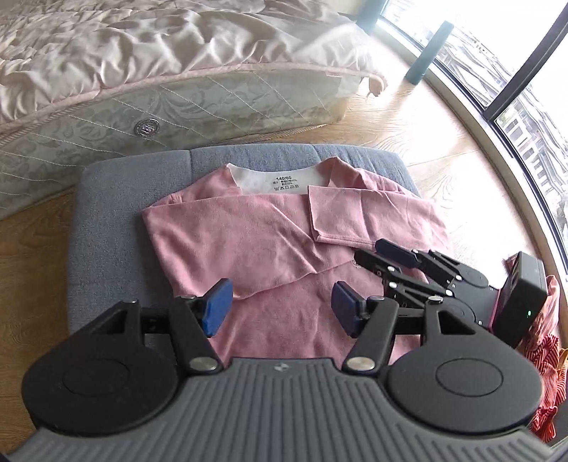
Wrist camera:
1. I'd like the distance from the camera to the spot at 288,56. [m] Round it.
0.34 meters
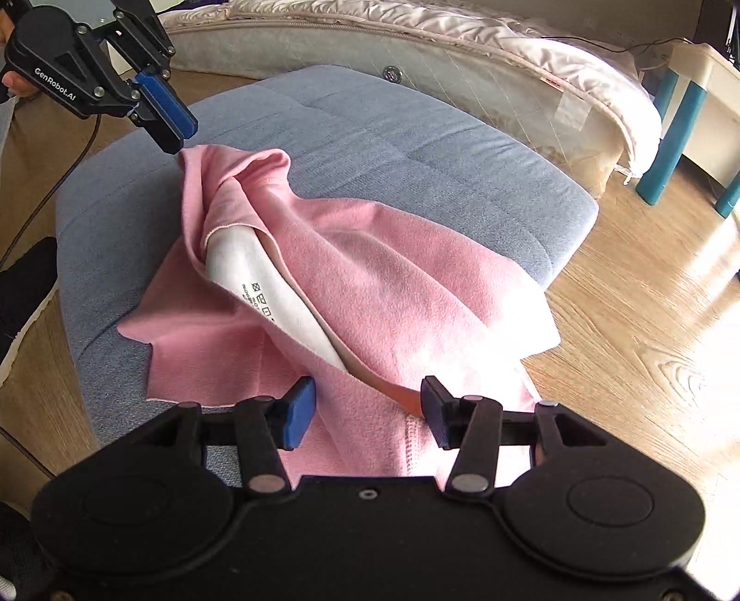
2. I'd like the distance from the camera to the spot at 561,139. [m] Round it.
0.47 meters
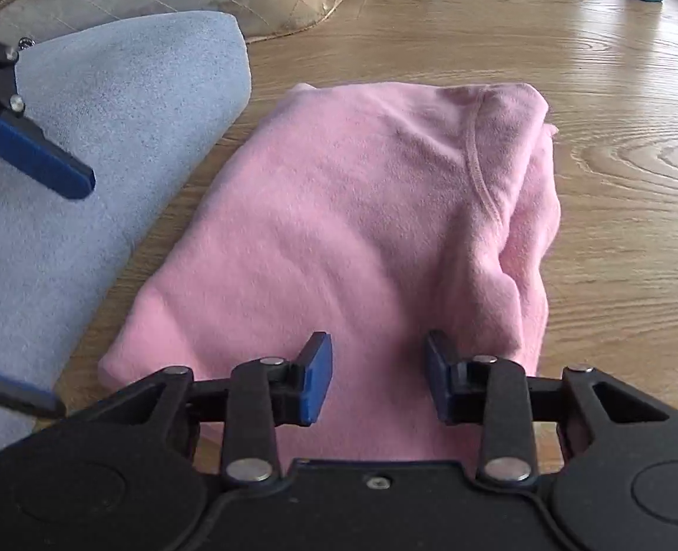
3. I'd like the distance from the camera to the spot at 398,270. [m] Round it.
0.18 meters
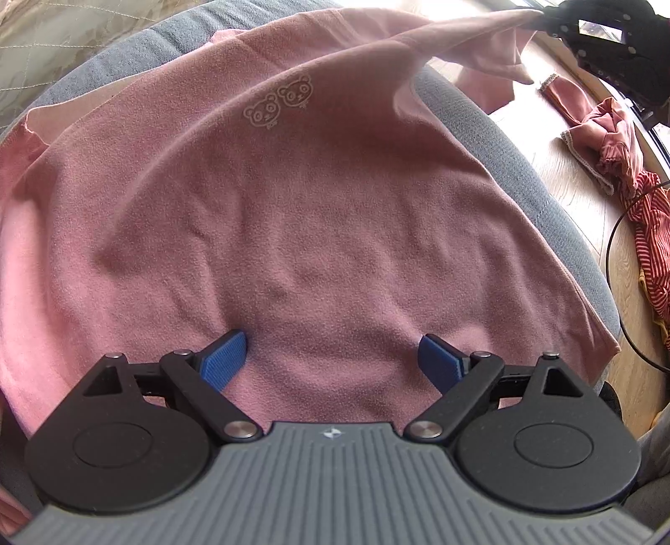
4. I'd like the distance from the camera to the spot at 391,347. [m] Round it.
0.16 meters
